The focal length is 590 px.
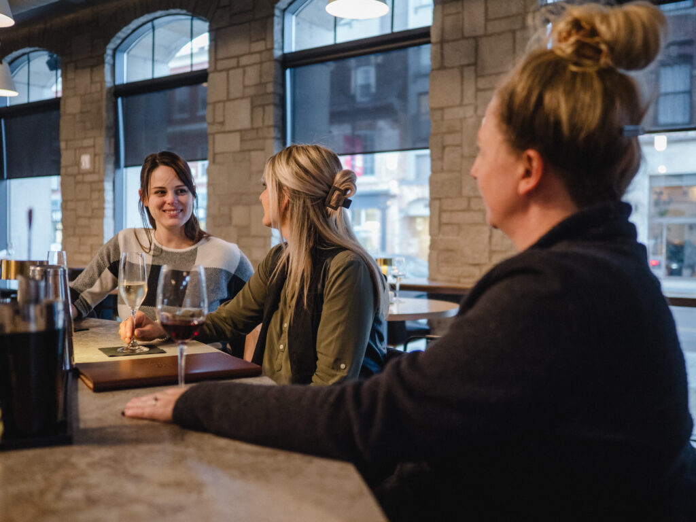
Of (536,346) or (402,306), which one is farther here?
(402,306)

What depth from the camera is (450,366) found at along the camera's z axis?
0.75 meters

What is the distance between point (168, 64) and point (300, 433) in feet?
20.9

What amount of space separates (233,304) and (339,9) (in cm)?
231

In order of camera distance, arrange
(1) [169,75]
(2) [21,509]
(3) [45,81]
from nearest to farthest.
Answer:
(2) [21,509] → (1) [169,75] → (3) [45,81]

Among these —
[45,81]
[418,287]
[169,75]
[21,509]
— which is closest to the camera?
[21,509]

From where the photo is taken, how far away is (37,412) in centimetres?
81

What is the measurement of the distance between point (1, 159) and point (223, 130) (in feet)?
13.3

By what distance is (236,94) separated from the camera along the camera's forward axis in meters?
5.67

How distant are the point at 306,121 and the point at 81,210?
3.11m

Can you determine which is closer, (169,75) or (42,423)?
(42,423)

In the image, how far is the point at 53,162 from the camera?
7.46 m

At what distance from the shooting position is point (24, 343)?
788 mm

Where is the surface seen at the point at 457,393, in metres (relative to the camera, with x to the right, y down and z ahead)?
(0.14, 0.17, 0.74)

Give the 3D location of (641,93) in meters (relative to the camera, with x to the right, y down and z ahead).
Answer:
(0.44, -0.25, 0.89)

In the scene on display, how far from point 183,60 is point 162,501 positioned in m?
6.28

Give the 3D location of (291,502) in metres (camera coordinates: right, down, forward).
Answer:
(-0.06, 0.27, 0.66)

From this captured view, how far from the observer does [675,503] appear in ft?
2.71

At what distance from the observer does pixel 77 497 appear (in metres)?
0.66

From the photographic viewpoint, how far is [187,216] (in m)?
2.61

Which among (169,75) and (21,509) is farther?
(169,75)

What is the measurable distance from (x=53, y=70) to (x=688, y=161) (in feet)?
23.3

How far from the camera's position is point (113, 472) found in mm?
729
